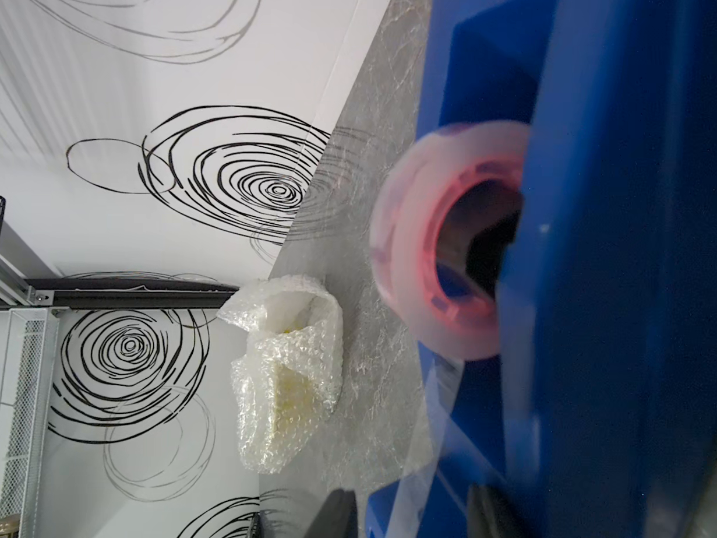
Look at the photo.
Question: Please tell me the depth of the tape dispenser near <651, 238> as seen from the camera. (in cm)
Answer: 5.7 cm

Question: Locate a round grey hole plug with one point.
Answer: not in this picture

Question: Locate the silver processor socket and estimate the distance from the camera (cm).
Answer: no silver processor socket visible

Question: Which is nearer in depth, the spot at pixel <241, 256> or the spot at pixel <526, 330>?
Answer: the spot at pixel <526, 330>

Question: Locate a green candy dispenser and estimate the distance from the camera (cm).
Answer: not found

